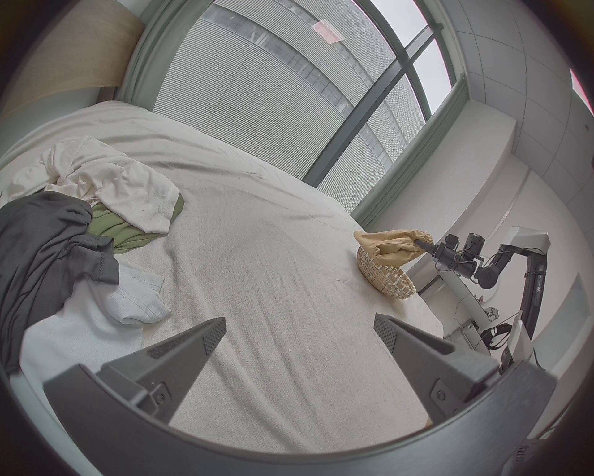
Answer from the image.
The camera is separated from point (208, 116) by 79.4 centimeters.
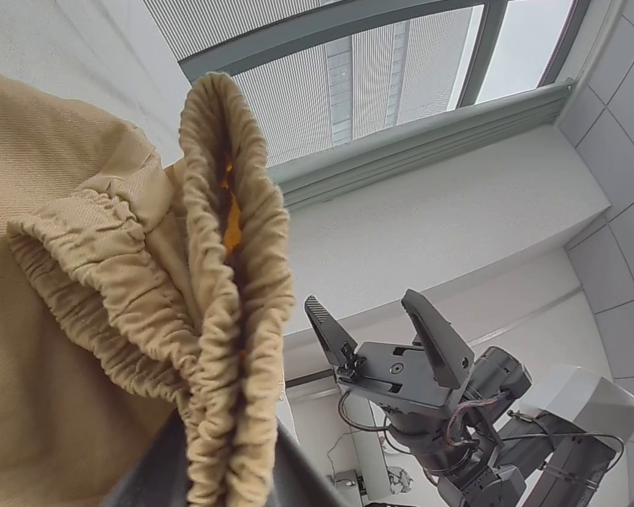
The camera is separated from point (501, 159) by 222.9 centimeters.
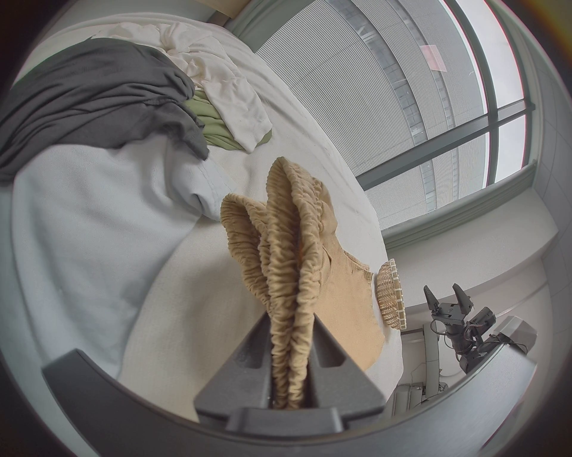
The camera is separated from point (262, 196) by 20.8 centimeters.
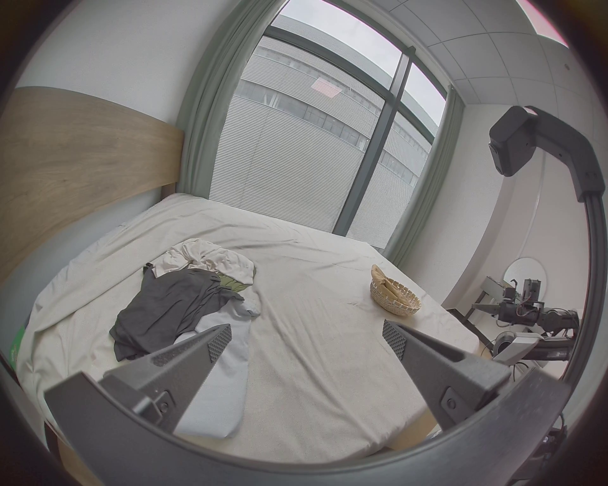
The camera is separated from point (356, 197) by 158.3 centimeters.
